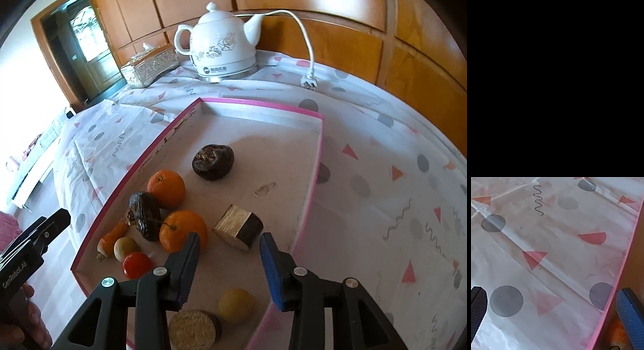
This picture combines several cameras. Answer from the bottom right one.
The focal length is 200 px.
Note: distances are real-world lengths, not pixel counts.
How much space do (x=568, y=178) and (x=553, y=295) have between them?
22.0 cm

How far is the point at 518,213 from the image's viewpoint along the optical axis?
9.93 inches

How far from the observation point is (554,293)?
19.3 centimetres

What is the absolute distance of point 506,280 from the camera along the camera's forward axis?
0.636 feet

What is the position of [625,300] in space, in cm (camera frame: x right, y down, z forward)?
(3.5, 2.0, 9.9)

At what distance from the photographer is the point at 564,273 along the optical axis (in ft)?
0.686

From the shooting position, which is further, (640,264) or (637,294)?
(640,264)

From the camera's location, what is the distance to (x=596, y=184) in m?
0.321

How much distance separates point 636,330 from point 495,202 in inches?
9.53

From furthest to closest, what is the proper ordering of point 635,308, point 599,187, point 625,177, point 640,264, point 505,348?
point 625,177 > point 599,187 > point 640,264 > point 505,348 > point 635,308

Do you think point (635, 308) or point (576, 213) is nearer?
point (635, 308)

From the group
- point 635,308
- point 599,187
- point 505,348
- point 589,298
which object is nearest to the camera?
point 635,308

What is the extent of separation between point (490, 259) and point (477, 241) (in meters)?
0.030

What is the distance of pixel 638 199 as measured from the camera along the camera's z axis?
1.049ft

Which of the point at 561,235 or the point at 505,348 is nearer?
the point at 505,348

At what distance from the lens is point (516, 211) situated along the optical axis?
25.5 cm

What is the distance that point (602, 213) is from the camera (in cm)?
28.1

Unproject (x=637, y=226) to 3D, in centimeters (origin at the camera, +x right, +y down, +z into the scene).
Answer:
(10.1, -4.4, 23.6)

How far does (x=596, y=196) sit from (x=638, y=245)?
0.364ft

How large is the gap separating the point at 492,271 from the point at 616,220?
0.184 metres

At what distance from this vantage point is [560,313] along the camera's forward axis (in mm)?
182

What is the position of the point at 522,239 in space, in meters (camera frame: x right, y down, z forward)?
(-0.040, -0.027, 0.226)

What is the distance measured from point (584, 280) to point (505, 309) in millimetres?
84
